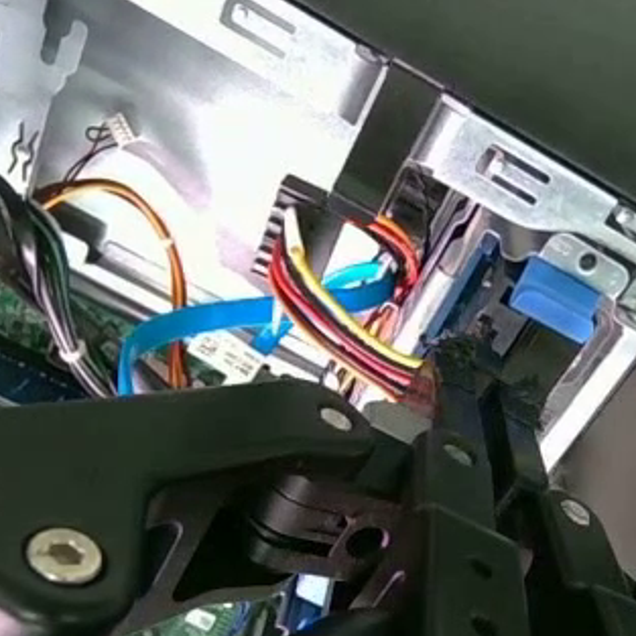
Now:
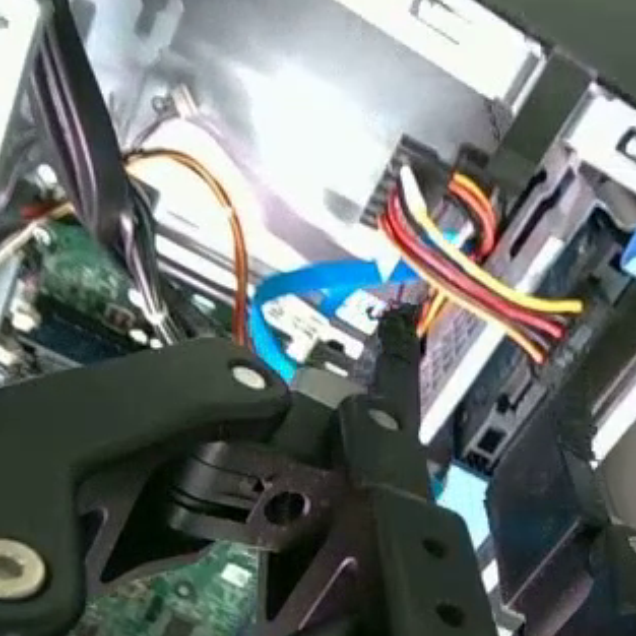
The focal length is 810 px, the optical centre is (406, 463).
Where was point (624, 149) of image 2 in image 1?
[488, 171]
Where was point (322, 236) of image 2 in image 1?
hidden
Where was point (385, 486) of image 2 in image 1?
on the gripper
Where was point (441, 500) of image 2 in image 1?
hidden
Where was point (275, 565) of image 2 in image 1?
on the gripper
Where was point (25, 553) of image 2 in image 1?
on the gripper
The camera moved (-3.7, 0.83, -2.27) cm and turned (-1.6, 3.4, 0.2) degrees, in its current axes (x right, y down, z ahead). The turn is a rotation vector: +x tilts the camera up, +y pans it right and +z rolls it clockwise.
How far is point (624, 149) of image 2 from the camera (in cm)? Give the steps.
Same point in image 1: (488, 171)
Lens distortion: small
Without the rotation = (488, 171) rotated by (1.6, -3.4, -0.2) degrees = (439, 146)
Parallax in x = 439 − 624 = -185 px
Pixels from centre = 439 − 406 = 33 px
Depth = (focal length × move right − pixels from centre × move ahead) / parallax = (810 × (-3.7) − 33 × (-2.27)) / (-185) = (-2997 − (-74.91)) / (-185) = -2922.09 / (-185) = 15.8 cm
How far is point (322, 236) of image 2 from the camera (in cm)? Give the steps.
Same point in image 1: hidden, so can't triangulate
Depth by eye ≈ 33.5 cm
